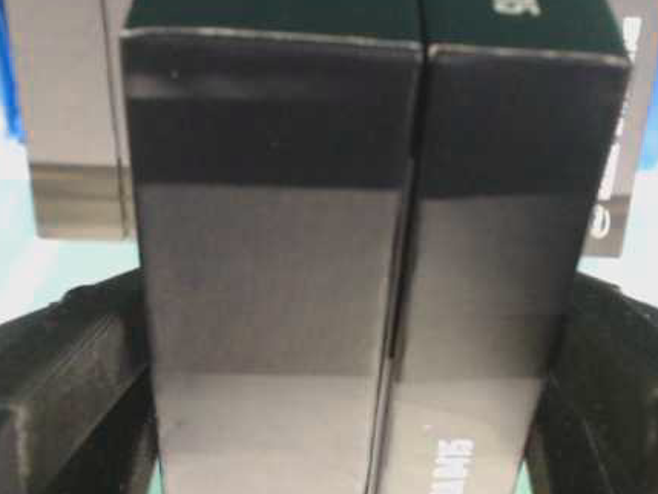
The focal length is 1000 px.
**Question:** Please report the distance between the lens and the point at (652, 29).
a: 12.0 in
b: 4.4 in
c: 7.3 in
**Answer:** a

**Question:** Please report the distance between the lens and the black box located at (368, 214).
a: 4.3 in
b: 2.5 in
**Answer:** a

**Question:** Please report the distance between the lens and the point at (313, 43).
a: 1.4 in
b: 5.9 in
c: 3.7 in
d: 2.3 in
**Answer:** c

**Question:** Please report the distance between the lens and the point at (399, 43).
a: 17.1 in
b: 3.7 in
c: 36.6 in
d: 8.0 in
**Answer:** b

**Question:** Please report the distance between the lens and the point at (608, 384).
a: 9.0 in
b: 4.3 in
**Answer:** b

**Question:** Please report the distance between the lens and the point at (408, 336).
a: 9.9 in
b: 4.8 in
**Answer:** b

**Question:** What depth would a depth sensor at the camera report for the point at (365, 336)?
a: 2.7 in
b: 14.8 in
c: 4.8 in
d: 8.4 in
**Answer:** c

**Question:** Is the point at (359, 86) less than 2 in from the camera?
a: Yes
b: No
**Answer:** b

